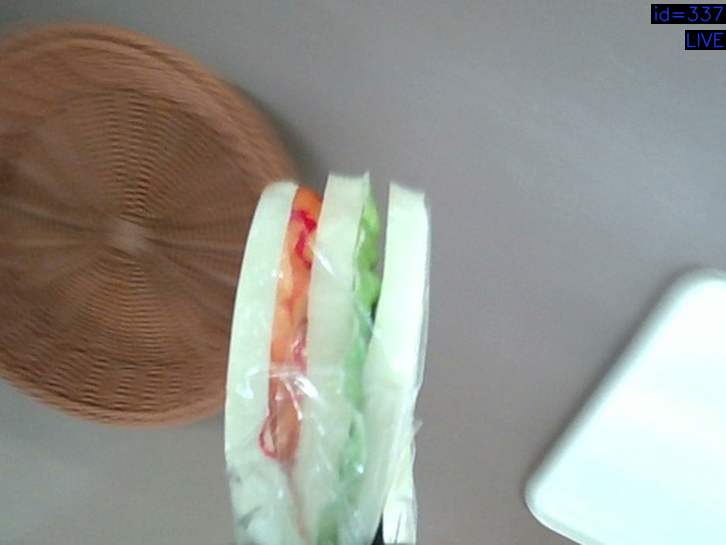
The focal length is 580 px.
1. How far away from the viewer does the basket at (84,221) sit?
48.2 centimeters
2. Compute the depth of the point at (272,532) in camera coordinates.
11.1 centimeters
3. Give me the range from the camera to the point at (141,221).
47.8 centimeters
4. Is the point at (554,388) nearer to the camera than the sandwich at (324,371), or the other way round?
the sandwich at (324,371)
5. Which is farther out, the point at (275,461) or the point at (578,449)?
the point at (578,449)
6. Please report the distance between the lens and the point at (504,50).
42.1 centimeters
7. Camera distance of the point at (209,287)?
48.2 centimeters
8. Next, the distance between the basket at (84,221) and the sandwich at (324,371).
42.5 centimeters
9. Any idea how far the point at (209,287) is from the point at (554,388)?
29.7 centimeters
